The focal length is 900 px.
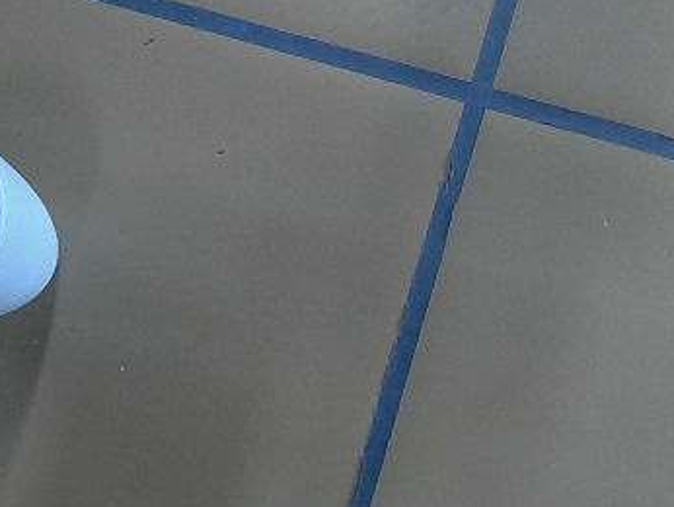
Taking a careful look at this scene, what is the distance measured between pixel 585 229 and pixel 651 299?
44mm

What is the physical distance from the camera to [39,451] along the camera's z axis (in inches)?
16.03

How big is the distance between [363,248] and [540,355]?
94mm

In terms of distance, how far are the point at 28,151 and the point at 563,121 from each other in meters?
0.253

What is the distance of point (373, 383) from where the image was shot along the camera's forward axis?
0.411 metres

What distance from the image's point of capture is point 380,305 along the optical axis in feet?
1.364

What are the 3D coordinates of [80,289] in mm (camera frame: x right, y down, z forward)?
(-120, 17, 417)

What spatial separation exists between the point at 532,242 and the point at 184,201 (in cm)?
16.3

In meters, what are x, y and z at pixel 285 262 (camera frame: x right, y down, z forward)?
(-0.024, 0.004, 0.418)

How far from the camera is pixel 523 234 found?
16.54 inches

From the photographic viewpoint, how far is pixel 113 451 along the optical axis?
1.336 ft

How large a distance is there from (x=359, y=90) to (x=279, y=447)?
0.560 feet

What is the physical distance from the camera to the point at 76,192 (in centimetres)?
42.3

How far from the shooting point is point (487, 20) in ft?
1.422

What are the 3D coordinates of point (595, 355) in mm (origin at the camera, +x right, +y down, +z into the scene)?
(117, 47, 413)

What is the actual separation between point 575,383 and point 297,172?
0.526ft

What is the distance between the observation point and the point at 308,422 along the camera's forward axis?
1.341ft

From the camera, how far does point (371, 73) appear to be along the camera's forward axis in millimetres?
430
